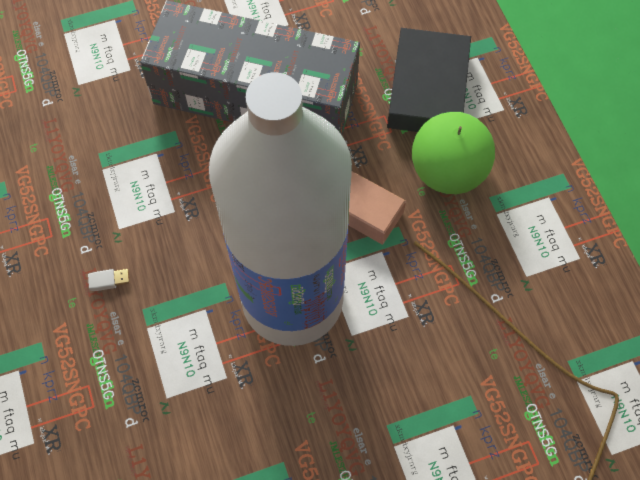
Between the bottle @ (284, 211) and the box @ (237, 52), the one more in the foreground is the bottle.
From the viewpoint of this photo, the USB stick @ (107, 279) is 29.3 inches away.
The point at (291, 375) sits 28.3 inches from the camera.
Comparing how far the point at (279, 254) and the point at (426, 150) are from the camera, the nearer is the point at (279, 254).
